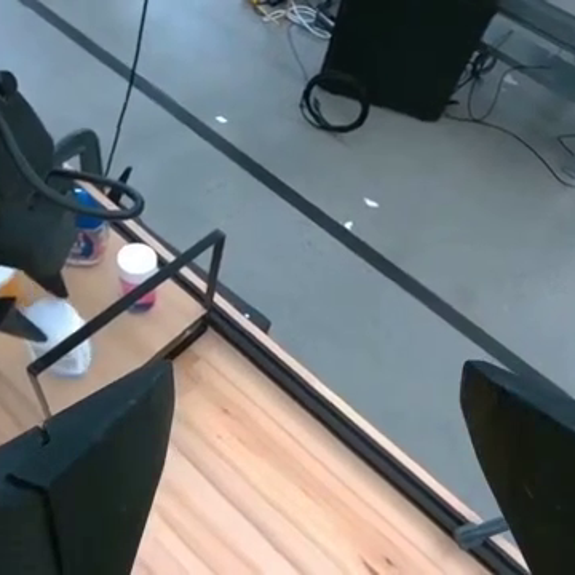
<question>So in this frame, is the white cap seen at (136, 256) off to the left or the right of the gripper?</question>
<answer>left</answer>
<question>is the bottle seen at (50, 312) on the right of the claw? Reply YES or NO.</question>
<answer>NO</answer>
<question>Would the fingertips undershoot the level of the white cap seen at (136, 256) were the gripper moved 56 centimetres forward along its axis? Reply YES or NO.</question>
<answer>NO</answer>
